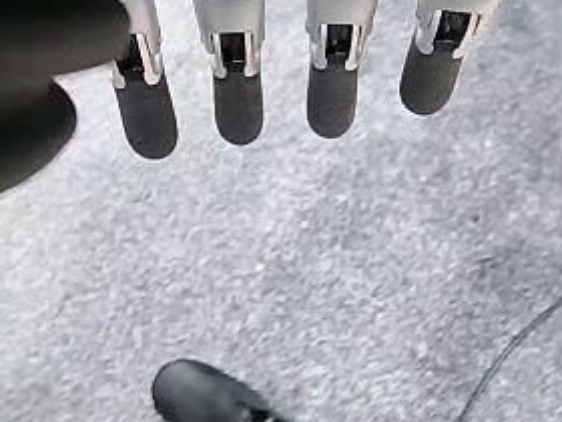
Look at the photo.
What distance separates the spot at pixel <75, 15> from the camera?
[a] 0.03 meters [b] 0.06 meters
b
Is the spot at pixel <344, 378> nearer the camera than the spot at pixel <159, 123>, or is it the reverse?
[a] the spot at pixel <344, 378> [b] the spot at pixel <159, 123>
b
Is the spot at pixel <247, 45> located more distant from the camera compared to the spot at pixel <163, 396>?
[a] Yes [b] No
b
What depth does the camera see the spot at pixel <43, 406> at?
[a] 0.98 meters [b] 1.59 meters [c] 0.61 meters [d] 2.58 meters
c
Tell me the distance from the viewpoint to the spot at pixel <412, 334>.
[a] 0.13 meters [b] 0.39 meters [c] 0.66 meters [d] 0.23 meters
c
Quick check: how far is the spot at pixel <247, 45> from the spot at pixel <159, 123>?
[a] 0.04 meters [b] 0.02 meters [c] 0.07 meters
a
